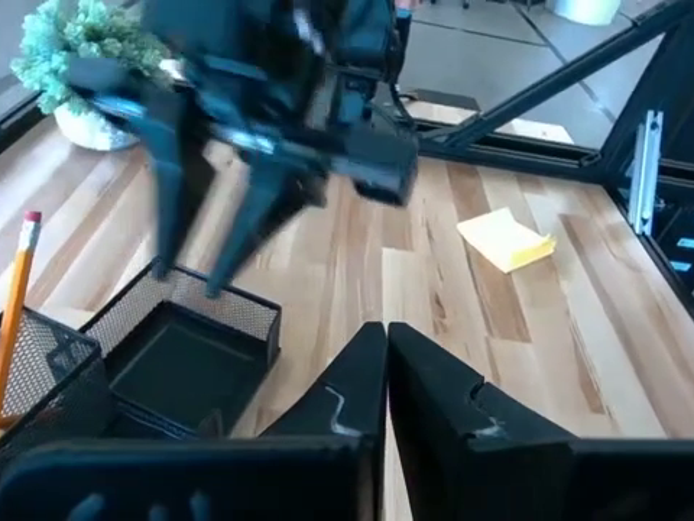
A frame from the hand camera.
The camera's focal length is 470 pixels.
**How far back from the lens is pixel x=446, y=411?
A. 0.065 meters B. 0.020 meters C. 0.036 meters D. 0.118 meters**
A.

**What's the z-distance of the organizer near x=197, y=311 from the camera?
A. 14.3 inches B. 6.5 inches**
A.

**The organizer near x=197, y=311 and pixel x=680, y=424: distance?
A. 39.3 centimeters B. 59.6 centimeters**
A.

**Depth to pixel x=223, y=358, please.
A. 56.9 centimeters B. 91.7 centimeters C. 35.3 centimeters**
C.

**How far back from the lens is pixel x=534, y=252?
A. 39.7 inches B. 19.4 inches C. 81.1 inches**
B.

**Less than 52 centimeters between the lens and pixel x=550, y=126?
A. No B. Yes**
A.

